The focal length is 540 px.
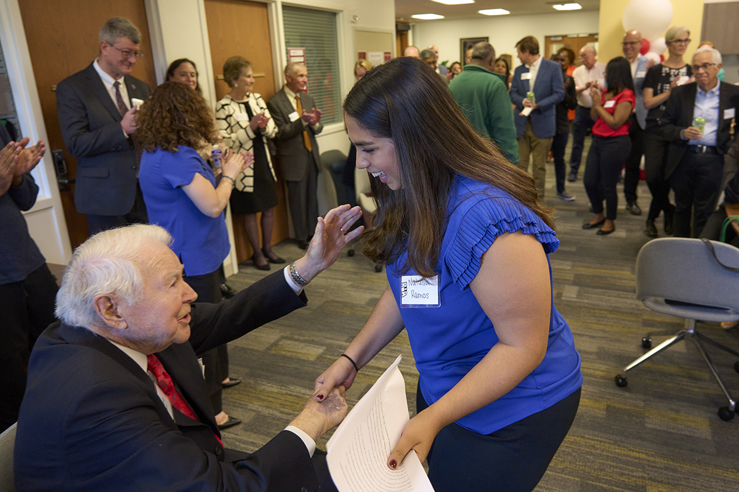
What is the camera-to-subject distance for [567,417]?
1.20 m

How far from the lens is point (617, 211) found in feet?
19.7

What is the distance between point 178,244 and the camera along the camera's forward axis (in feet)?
8.11

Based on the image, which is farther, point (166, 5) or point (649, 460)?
point (166, 5)

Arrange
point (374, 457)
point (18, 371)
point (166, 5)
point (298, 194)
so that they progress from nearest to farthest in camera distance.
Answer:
point (374, 457)
point (18, 371)
point (166, 5)
point (298, 194)

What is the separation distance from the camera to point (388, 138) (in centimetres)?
107

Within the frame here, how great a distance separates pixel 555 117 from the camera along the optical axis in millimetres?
5934

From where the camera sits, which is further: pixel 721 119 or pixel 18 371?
pixel 721 119

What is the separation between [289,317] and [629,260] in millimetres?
2883

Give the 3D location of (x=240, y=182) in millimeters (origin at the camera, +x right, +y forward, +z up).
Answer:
(-1069, 4453, 528)

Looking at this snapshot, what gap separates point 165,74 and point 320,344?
7.22ft

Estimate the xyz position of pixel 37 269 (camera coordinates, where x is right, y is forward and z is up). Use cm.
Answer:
(-143, 231, -10)

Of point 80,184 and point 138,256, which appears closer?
point 138,256

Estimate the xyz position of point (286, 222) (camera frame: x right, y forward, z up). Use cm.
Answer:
(-85, 548, 24)

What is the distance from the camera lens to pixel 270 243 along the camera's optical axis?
500 cm

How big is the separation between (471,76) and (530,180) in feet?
9.51

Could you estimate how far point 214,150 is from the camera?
2889 millimetres

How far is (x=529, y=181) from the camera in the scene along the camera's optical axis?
115 cm

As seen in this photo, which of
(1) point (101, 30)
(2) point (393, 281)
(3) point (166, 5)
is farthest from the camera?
(3) point (166, 5)

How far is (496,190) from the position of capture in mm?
1052

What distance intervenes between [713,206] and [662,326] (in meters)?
1.15

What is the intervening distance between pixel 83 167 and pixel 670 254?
10.3ft

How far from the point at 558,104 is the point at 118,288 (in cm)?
622
